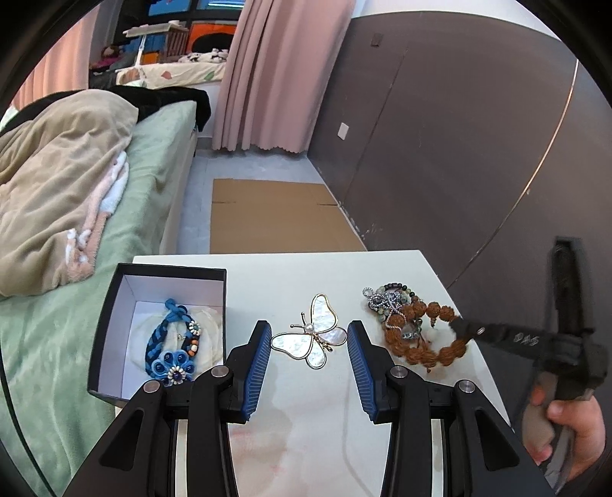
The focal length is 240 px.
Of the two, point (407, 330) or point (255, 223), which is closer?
point (407, 330)

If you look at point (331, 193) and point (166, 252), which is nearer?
point (166, 252)

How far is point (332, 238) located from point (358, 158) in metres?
0.45

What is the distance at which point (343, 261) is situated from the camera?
32.2 centimetres

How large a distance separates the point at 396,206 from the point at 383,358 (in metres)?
0.91

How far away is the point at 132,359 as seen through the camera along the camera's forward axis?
15.8cm

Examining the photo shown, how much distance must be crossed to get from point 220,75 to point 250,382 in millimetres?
1669

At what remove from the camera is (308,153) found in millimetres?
1665

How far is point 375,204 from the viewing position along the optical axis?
101.6 cm

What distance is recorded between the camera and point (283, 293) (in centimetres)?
26.1

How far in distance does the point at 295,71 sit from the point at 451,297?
4.893ft

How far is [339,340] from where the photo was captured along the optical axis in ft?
0.41

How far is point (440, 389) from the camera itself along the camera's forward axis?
0.07 m

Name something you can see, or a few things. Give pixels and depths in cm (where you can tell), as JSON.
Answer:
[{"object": "dark wall", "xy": [459, 153], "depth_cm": 57.7}, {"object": "brown bead bracelet", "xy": [417, 354]}, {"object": "bed", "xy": [153, 172], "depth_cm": 39.1}, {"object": "mother-of-pearl butterfly brooch", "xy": [321, 314], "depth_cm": 13.1}, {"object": "white table", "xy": [306, 275], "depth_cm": 28.9}, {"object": "black box", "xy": [172, 270], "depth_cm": 17.7}]

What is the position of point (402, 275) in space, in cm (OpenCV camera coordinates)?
(14.1, 1.4, 33.3)

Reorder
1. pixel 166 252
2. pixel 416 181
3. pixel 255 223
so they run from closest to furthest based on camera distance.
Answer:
pixel 166 252, pixel 416 181, pixel 255 223

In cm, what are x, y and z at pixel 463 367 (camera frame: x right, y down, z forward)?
(20.9, 13.6, 24.5)

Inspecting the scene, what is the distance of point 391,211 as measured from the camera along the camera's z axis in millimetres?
921
